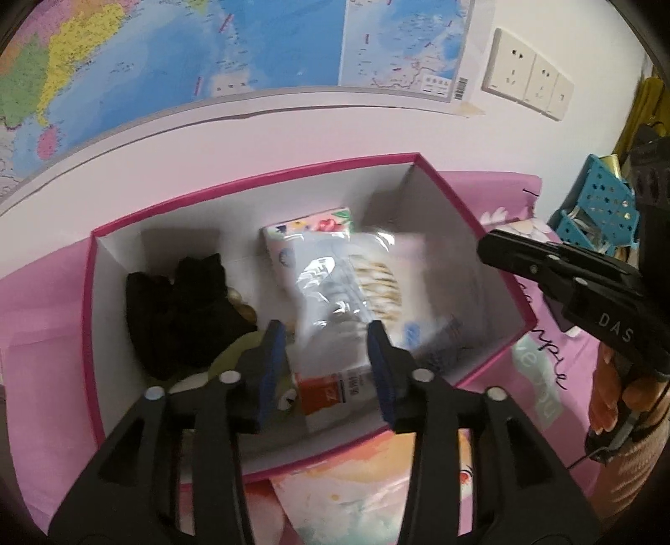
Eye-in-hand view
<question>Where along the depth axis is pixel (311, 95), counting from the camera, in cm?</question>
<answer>About 18.0 centimeters.</answer>
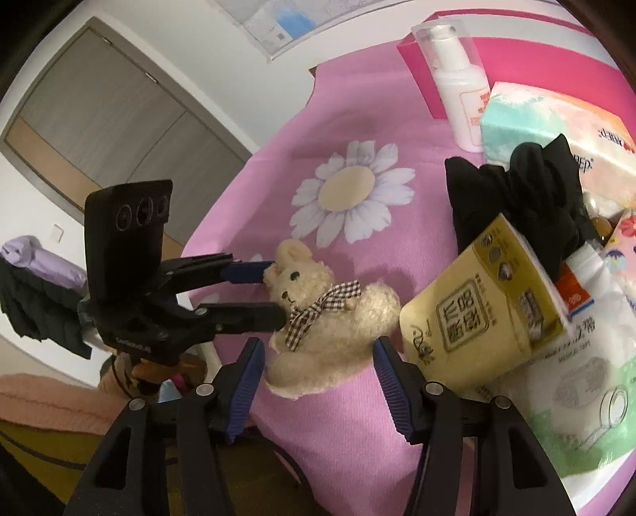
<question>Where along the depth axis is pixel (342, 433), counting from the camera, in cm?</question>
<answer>About 12.2 centimeters.</answer>
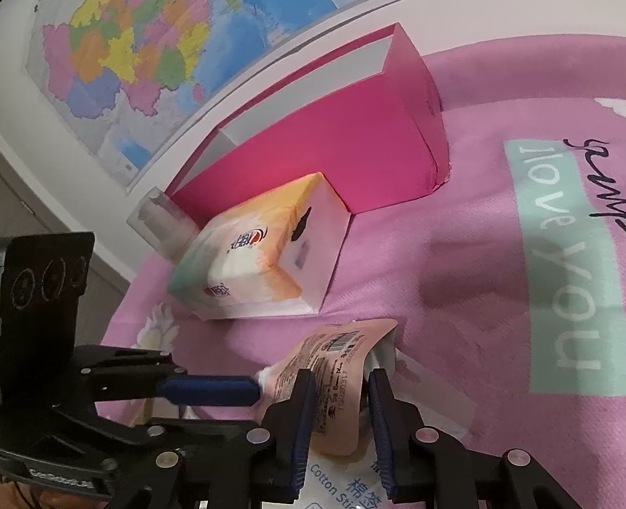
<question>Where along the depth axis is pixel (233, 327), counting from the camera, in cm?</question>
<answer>About 22.5 centimeters.</answer>
